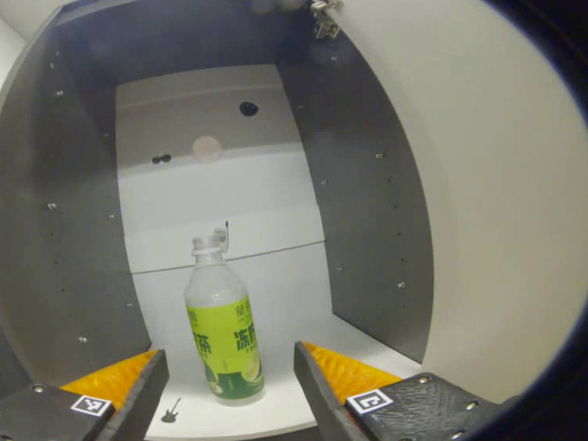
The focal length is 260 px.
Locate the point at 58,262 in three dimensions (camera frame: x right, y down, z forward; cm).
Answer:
(-23.5, 5.3, 17.0)

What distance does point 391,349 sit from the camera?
30.6 centimetres

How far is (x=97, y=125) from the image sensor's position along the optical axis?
306mm

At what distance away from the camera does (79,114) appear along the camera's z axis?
23.5 centimetres

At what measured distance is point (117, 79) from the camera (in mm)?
374

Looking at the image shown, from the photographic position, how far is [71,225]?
21.0cm

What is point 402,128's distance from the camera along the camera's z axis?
0.232 m

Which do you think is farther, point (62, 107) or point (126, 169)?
point (126, 169)

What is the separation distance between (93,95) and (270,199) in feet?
1.329

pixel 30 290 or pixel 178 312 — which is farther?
pixel 178 312

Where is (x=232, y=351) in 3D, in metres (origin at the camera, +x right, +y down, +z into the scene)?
(-0.051, 0.146, 0.209)

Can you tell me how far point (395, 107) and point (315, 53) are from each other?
20.5 centimetres

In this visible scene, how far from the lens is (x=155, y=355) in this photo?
0.114 m

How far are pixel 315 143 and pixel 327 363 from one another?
41.2cm

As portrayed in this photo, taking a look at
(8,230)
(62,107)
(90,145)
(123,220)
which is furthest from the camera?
(123,220)

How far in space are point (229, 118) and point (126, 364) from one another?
1.655 ft

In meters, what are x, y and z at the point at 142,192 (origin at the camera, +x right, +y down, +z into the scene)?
(-0.283, -0.061, 0.410)

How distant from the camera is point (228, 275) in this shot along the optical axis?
0.750ft

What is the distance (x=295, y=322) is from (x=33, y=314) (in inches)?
17.46

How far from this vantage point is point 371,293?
0.356 metres

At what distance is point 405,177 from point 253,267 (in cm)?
32.3

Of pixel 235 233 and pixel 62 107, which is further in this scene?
pixel 235 233

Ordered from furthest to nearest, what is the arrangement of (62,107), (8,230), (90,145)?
(90,145), (62,107), (8,230)
